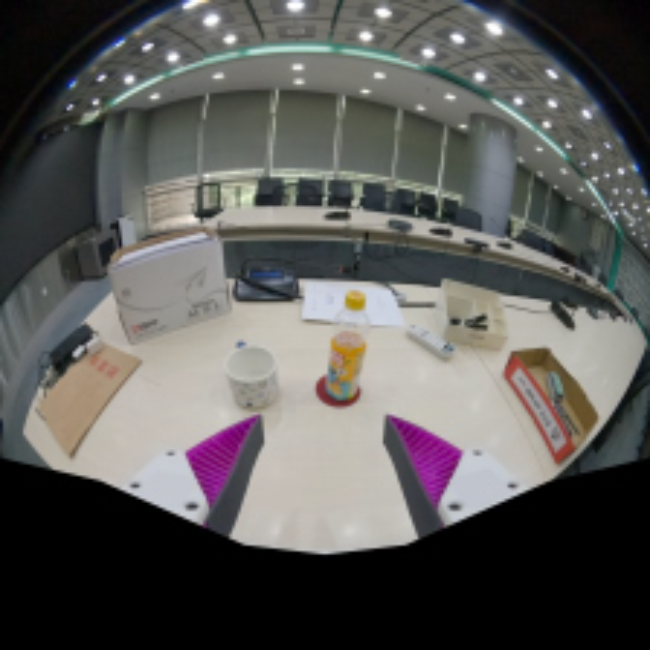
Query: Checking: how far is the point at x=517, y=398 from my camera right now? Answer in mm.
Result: 473
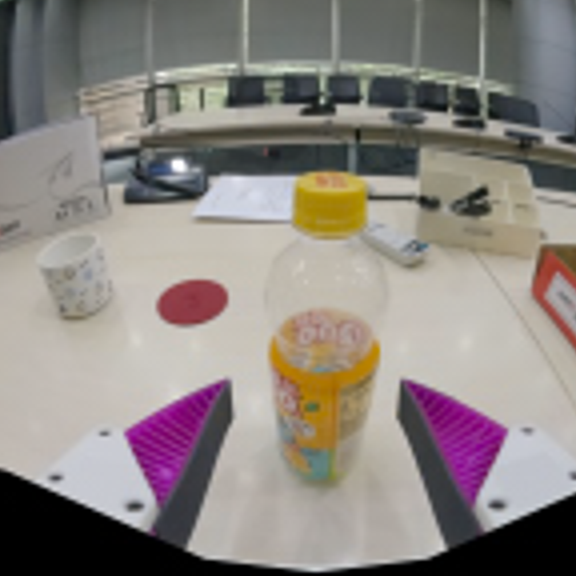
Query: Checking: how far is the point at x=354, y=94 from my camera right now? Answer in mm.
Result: 4352
